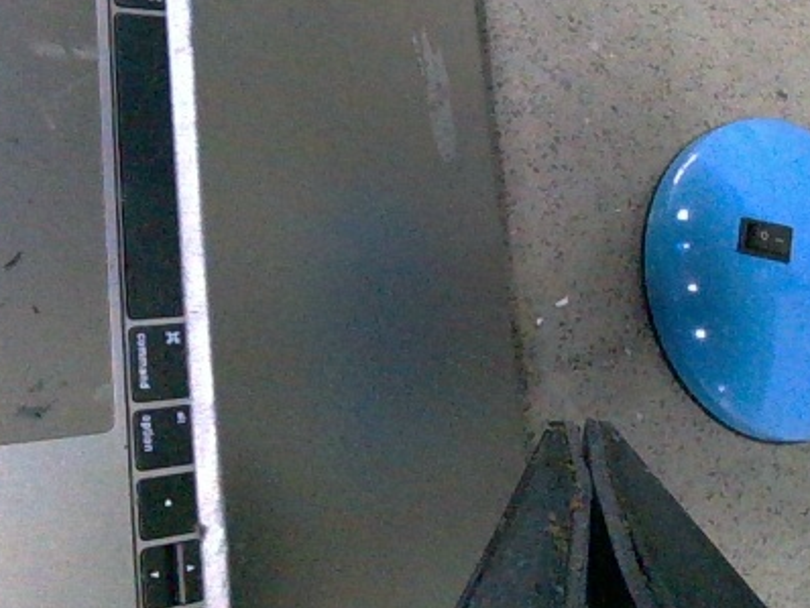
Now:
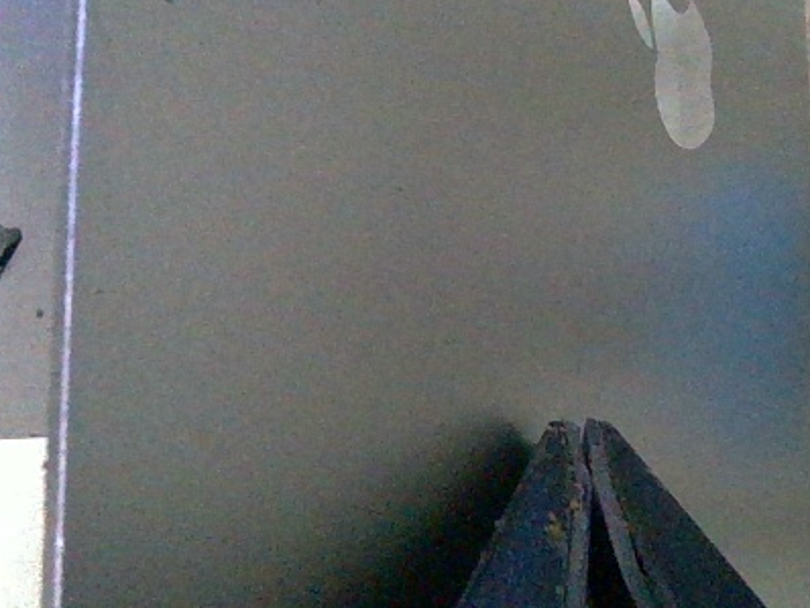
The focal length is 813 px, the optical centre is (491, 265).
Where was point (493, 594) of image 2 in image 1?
on the gripper
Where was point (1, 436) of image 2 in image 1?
out of view
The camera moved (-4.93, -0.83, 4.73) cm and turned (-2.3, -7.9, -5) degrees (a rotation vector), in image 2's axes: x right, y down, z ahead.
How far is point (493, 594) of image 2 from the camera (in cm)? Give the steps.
Match in image 1: it moves with the camera, so can't triangulate
Depth: about 6.8 cm
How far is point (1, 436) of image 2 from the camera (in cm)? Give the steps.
Match in image 1: out of view, so can't triangulate
Depth: about 16.6 cm
